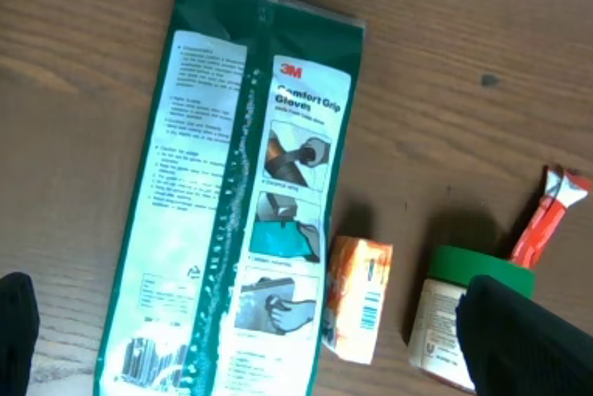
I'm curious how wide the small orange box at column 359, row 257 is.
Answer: 3.4 cm.
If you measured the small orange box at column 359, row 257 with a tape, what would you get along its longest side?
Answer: 7.5 cm.
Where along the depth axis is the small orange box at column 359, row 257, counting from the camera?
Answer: 32.2 cm.
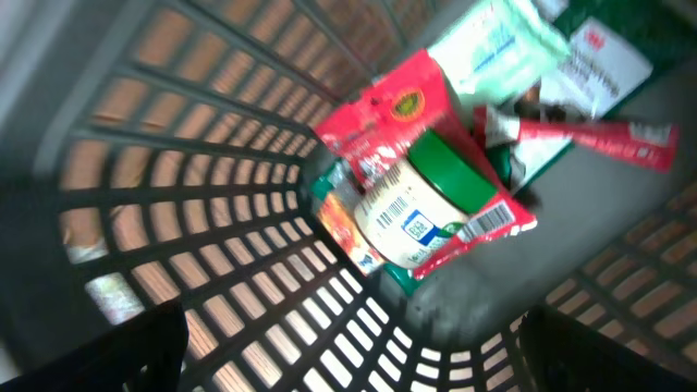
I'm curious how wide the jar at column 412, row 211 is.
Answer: 8.1 cm.
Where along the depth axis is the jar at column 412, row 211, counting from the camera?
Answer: 22.8 cm.
